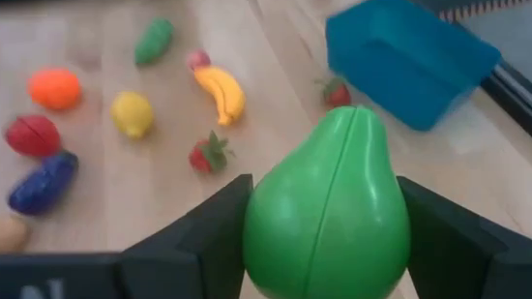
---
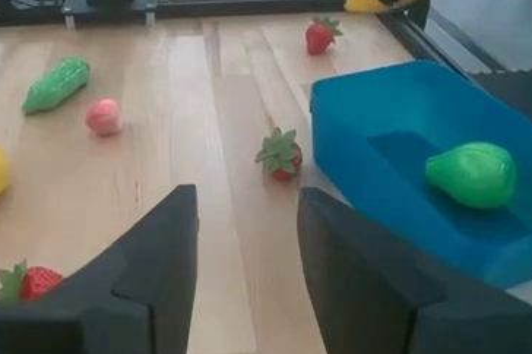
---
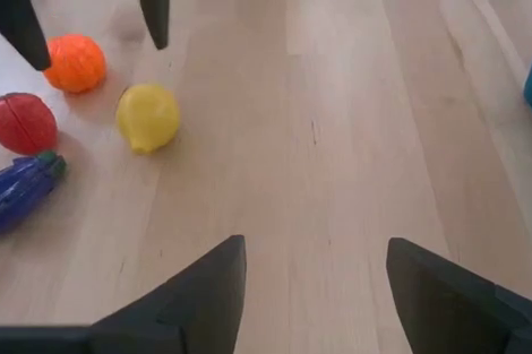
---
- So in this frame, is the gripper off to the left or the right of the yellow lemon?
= right
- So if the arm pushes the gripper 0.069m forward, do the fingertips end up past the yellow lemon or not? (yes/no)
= No
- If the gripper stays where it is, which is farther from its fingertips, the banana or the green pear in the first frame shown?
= banana
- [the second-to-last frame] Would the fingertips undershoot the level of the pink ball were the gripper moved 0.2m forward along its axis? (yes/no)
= Yes
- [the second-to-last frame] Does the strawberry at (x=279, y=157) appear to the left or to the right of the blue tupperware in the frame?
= left
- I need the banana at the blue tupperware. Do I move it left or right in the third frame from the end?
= right
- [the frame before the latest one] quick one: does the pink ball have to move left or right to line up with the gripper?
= right
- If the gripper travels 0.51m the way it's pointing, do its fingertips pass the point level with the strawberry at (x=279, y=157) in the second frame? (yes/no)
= Yes
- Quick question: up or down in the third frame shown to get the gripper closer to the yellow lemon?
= up
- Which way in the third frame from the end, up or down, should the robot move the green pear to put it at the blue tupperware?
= up
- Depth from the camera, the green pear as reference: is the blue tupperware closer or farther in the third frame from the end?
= farther
